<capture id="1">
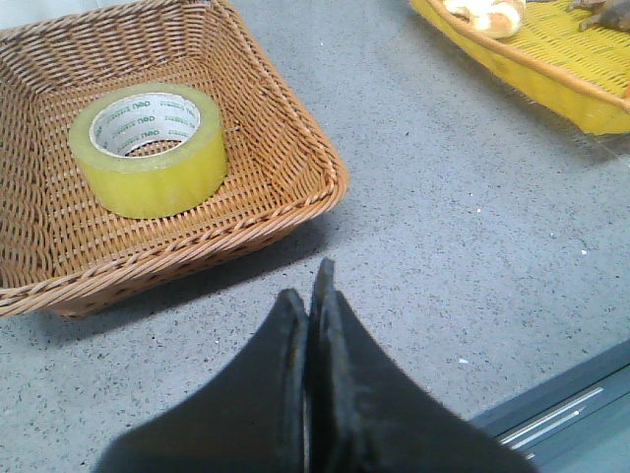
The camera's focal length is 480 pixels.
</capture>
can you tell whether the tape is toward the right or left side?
left
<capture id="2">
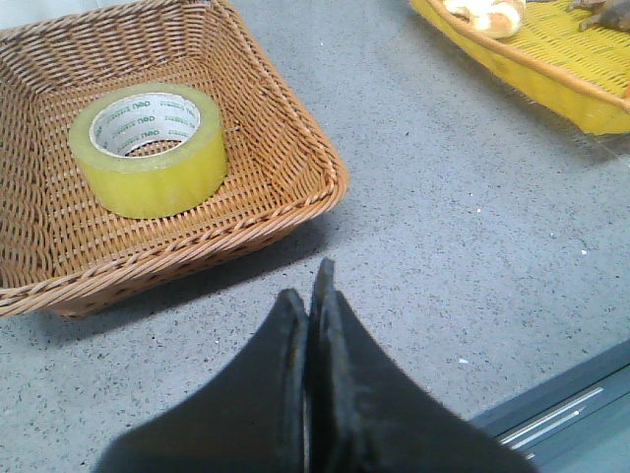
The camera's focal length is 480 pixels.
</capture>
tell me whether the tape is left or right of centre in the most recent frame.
left
